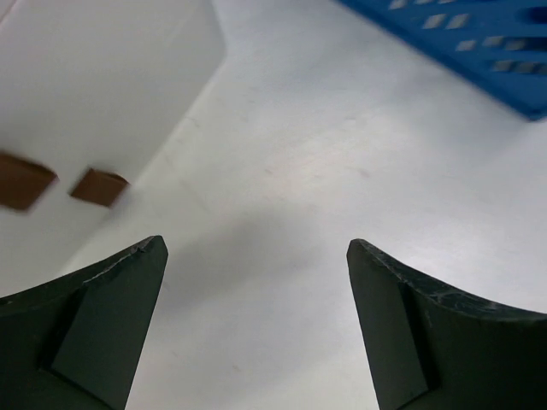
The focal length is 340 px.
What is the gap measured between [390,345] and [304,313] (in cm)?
15.7

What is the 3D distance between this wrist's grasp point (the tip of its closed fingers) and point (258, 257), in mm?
105

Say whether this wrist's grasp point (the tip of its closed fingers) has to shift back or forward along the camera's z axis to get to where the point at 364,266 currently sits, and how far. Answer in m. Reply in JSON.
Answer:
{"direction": "back", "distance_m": 0.024}

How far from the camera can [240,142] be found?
25.5 centimetres

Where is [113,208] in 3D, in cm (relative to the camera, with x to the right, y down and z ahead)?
(-11.8, 0.0, 25.6)

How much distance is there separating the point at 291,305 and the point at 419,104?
18.1 centimetres

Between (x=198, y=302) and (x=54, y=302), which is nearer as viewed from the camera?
(x=54, y=302)

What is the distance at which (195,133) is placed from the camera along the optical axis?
10.07 inches

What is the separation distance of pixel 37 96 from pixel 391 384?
0.576ft

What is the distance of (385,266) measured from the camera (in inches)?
4.18

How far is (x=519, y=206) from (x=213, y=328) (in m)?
0.249

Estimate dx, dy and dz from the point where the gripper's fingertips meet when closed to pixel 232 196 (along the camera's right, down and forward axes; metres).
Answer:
(-0.021, -0.025, 0.105)

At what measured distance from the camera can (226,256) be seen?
253 millimetres

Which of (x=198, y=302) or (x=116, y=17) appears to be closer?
(x=116, y=17)

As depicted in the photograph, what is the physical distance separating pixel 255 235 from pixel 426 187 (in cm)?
13.5

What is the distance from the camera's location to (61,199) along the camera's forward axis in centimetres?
20.9

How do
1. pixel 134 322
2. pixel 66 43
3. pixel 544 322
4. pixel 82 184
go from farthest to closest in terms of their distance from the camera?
pixel 82 184 → pixel 66 43 → pixel 134 322 → pixel 544 322

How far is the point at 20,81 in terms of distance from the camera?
13.2 centimetres

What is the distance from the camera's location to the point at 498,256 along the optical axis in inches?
9.86

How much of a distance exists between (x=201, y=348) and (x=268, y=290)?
67 mm

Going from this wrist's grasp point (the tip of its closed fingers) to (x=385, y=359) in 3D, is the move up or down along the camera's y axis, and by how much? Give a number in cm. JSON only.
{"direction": "down", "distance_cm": 3.0}

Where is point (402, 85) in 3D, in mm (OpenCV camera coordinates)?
(104, -93, 254)

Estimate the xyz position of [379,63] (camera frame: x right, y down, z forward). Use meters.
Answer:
(0.086, -0.111, 0.254)

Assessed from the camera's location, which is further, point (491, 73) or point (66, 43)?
point (491, 73)

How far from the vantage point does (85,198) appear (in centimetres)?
22.0

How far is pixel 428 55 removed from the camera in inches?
9.46

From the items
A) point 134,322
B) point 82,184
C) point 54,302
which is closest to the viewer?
point 54,302
